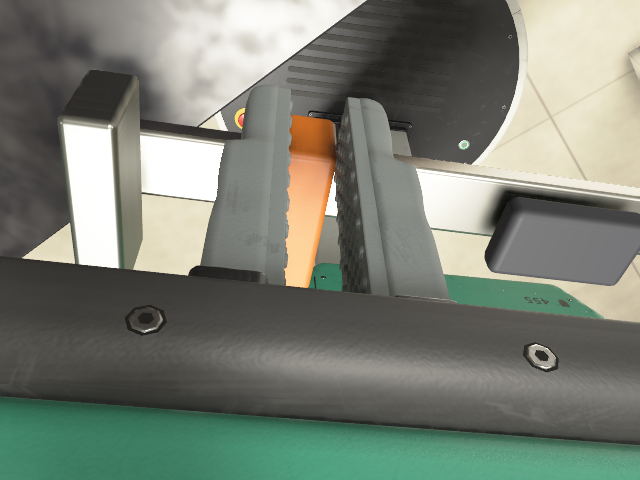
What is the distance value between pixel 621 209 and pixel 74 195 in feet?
0.552

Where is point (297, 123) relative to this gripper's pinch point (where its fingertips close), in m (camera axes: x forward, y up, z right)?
(0.005, 0.001, -0.004)

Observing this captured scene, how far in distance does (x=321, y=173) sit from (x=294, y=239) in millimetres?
24

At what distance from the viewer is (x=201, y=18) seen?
15.13 inches

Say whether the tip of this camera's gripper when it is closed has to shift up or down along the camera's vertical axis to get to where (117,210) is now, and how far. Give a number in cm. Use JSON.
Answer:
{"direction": "down", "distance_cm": 2.3}

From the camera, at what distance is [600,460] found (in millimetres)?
67

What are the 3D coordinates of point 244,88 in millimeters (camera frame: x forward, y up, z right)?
(416, 105, -52)

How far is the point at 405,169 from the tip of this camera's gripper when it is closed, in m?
0.040

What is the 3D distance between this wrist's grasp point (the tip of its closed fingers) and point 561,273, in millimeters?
93

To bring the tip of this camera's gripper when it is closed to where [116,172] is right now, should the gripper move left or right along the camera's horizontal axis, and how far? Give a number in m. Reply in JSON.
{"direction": "left", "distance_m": 0.050}

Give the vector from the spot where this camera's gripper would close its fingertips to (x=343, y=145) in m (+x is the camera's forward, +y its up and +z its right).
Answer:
(-0.011, -0.007, 0.008)

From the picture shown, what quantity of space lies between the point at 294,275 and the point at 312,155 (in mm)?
43

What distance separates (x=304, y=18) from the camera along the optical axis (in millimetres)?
385

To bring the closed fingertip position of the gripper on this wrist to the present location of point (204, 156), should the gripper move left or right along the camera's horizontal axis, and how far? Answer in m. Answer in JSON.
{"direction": "left", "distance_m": 0.033}

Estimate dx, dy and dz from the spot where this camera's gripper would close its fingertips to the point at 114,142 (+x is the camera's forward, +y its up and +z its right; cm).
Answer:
(-1.6, -0.7, -4.8)

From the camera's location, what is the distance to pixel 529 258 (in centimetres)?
18.6

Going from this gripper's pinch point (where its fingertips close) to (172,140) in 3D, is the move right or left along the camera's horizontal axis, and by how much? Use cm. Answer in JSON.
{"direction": "left", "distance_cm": 4.2}

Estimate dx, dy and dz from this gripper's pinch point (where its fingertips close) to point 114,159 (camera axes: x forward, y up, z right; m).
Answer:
(-0.013, -0.011, -0.049)

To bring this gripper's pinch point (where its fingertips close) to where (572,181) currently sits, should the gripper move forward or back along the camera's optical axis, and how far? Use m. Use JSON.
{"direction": "forward", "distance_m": 0.033}

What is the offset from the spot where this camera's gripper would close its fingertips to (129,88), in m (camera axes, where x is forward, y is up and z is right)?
(-0.005, 0.009, -0.048)
